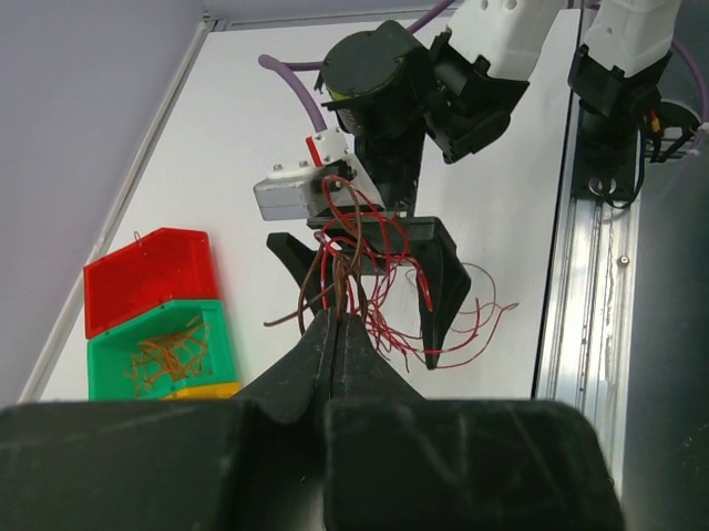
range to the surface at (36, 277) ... 68 cm.
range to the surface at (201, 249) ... 64 cm.
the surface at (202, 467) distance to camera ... 3 cm.
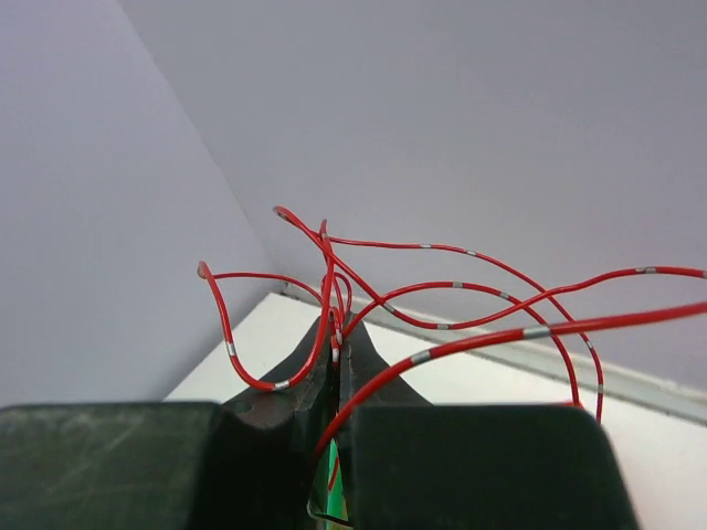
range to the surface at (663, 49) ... 27 cm.
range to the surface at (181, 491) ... 3 cm.
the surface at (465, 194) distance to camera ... 45 cm.
